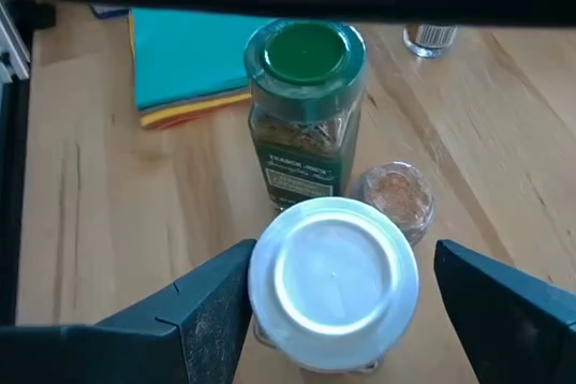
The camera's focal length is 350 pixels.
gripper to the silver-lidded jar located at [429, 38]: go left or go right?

right

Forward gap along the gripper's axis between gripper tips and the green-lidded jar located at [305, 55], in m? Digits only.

0.040

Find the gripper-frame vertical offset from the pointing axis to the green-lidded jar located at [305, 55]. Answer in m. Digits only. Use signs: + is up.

0.059

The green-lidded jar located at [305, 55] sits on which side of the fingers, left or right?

left

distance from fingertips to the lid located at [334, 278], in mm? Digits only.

21

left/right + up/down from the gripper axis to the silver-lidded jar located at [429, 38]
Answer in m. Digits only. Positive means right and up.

[0.074, 0.075]

